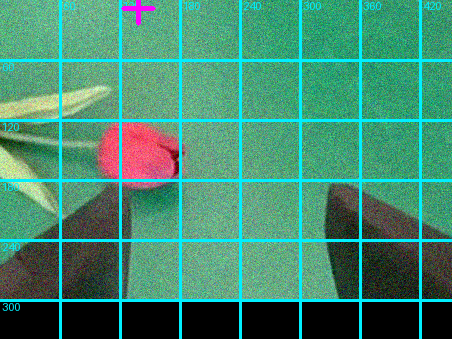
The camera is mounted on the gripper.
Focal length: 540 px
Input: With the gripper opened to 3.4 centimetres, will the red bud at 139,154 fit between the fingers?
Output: No
